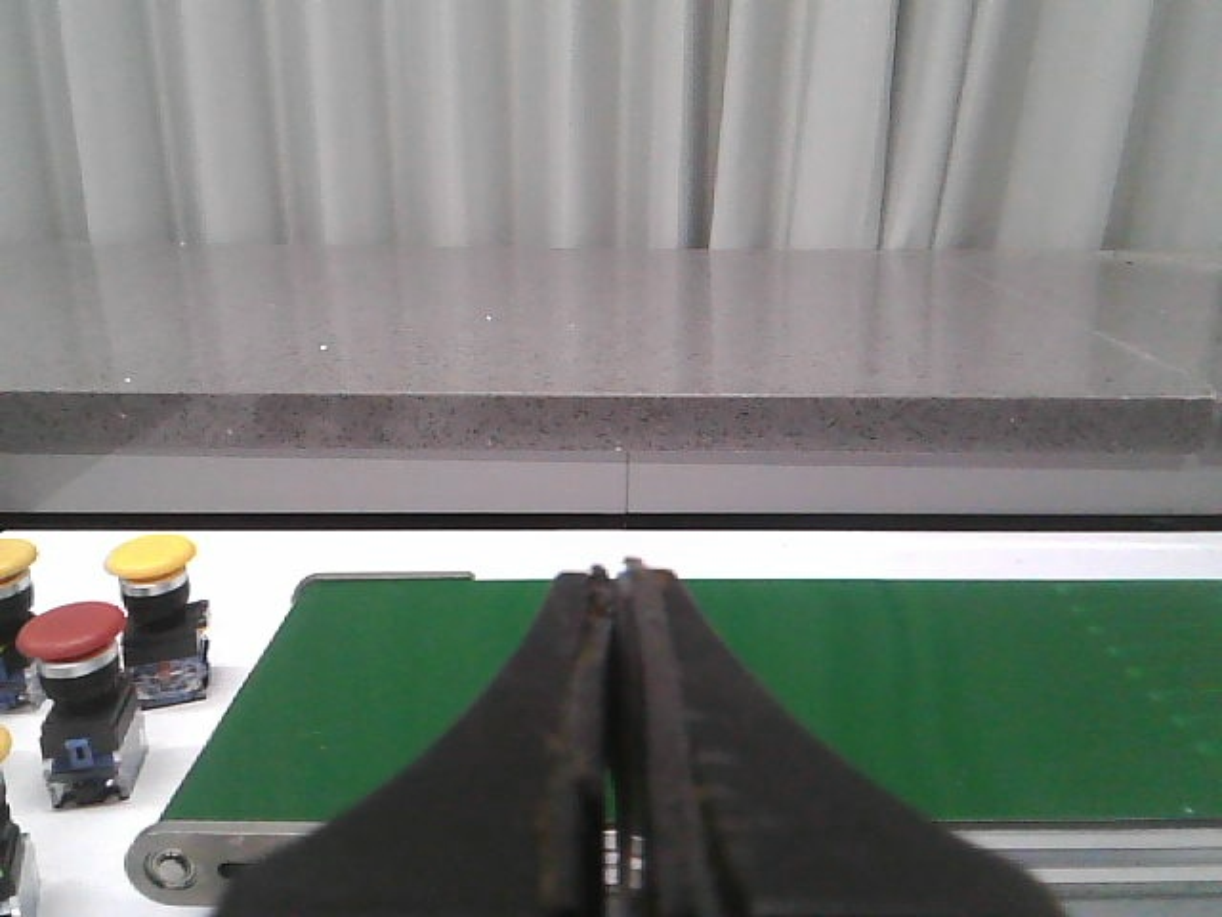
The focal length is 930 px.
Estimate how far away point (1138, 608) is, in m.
0.401
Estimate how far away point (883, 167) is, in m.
1.011
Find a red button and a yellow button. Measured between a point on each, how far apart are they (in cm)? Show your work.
Red button: pixel (73, 631), depth ≈ 36.9 cm
Yellow button: pixel (149, 558), depth ≈ 42.6 cm
Difference across the image ≈ 2.0 cm
Depth difference = 42.6 - 36.9 = 5.7 cm
Distance = √(difference across the image² + depth difference²) = √(2.0² + 5.7²) = 6.0 cm
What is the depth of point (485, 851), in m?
0.056
